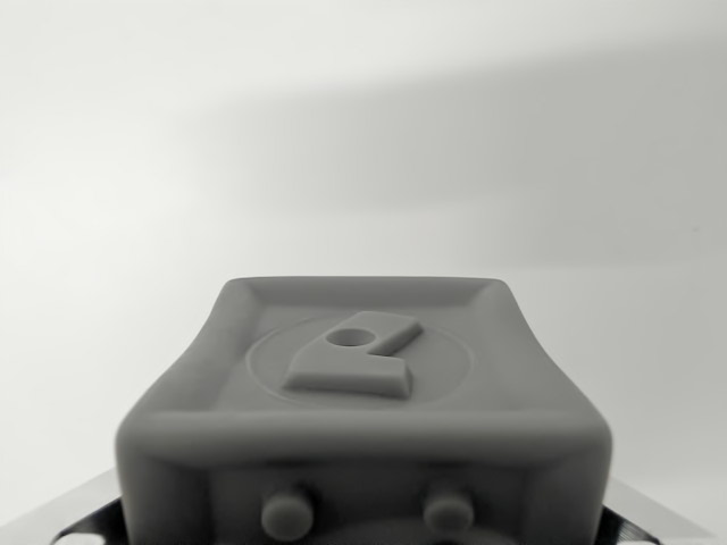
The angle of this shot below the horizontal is 75°.
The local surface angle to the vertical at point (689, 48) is 90°.
